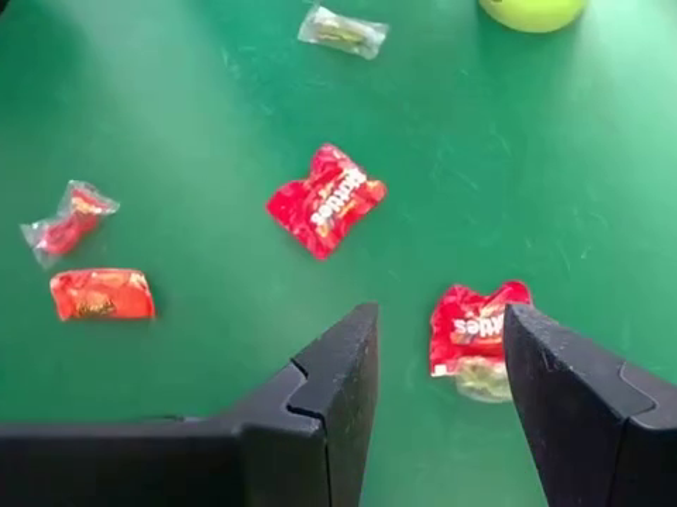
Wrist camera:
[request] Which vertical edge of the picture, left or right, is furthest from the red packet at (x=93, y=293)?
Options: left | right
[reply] right
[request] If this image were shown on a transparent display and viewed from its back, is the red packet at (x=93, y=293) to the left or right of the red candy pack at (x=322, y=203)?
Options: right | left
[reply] right
